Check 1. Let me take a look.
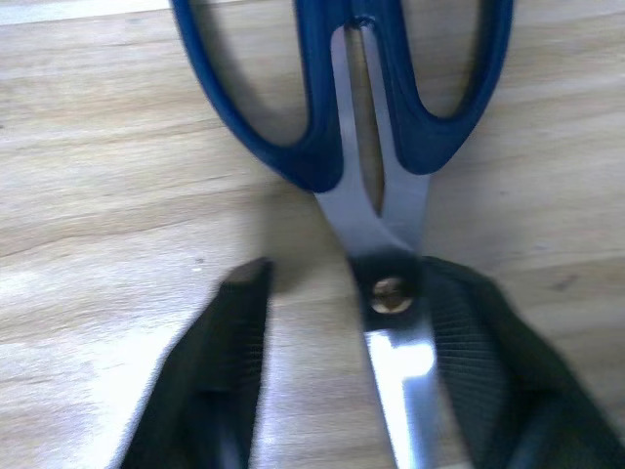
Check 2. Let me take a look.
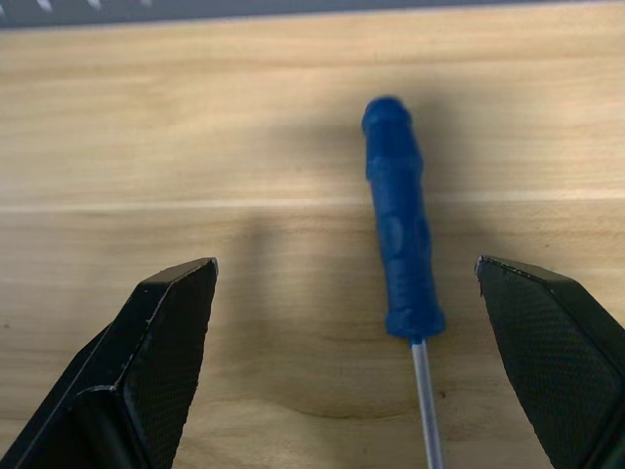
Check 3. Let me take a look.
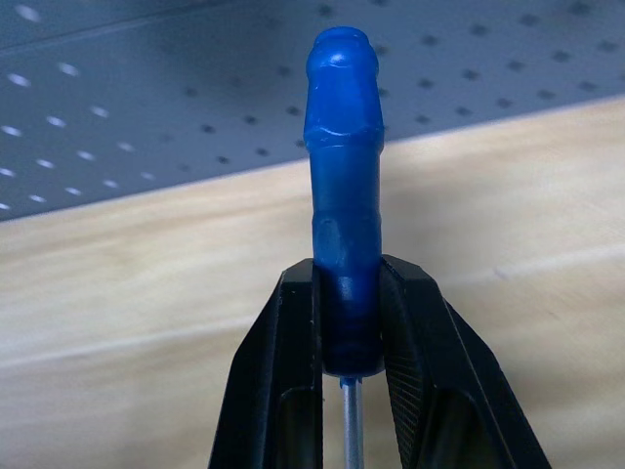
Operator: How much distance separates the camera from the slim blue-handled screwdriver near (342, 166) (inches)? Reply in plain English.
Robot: Approximately 3.6 inches.
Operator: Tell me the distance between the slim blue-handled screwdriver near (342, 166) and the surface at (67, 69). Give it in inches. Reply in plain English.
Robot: 6.5 inches
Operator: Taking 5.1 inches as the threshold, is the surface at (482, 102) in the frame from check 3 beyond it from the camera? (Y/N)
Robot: Y.
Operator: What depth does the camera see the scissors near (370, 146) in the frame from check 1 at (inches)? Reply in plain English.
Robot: I'd say 3.9 inches.
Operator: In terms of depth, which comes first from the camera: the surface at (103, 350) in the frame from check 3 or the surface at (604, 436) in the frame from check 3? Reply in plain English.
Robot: The surface at (604, 436) in the frame from check 3 is nearer the lens.
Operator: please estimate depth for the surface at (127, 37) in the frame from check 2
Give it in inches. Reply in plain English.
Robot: Depth: 7.7 inches.
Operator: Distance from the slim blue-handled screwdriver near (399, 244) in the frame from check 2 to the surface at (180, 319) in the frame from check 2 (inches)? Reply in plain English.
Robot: About 2.8 inches.
